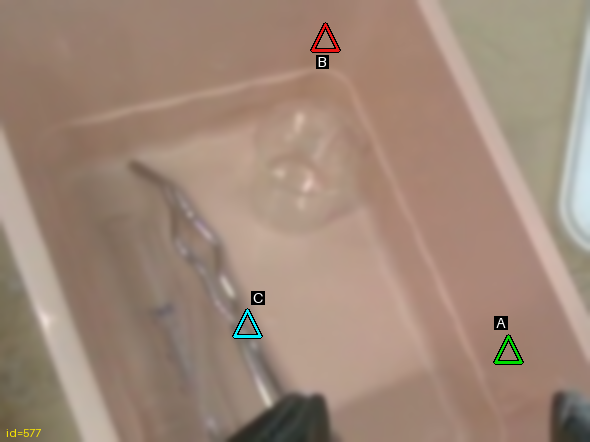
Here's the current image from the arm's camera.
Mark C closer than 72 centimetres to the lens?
Yes
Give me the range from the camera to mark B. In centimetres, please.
It's roughly 44.8 centimetres from the lens.
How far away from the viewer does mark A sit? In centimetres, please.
38.5 centimetres from the camera.
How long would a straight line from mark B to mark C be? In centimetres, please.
Around 16.9 centimetres.
